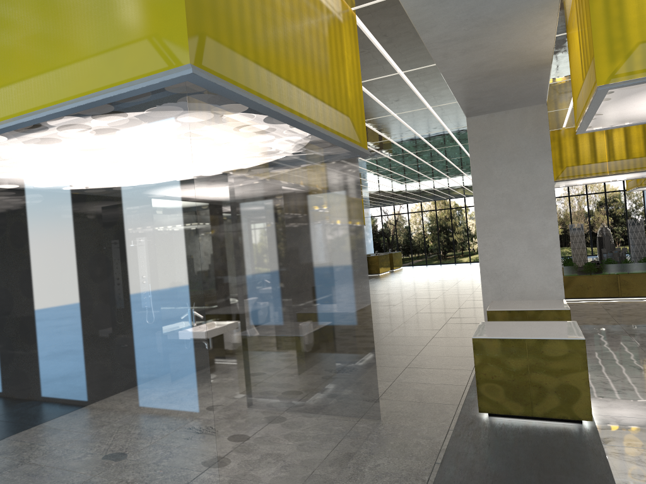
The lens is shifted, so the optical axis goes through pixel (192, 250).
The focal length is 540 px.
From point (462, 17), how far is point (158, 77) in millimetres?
5069

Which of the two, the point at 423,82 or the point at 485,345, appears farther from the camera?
the point at 423,82

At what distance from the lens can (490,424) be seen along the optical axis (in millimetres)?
7288

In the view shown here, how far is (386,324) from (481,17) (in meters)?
11.4

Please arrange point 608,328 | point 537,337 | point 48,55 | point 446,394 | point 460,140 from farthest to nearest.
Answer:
point 460,140 → point 608,328 → point 446,394 → point 537,337 → point 48,55

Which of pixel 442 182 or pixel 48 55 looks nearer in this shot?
pixel 48 55

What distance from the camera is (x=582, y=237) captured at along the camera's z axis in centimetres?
2027

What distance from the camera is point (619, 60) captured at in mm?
6090

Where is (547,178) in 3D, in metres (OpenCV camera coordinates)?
(7.94, -1.60, 12.03)

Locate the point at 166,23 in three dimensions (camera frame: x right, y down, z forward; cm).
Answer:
(-18, -163, 386)

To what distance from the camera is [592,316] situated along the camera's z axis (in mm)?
15212

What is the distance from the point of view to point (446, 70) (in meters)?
9.03

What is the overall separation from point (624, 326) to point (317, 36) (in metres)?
12.4

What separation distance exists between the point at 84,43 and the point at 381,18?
5545 millimetres

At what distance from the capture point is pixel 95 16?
4.21 metres

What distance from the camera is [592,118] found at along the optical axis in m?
7.97

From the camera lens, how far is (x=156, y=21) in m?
3.90

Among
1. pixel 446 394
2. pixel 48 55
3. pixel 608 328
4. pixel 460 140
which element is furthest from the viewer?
pixel 460 140

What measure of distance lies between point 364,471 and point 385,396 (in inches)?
123

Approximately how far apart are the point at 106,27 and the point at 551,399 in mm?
7100

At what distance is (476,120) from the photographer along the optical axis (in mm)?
12729

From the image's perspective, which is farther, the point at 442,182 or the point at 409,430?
the point at 442,182

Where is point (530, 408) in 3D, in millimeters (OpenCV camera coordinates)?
(4504, 2105, 7172)
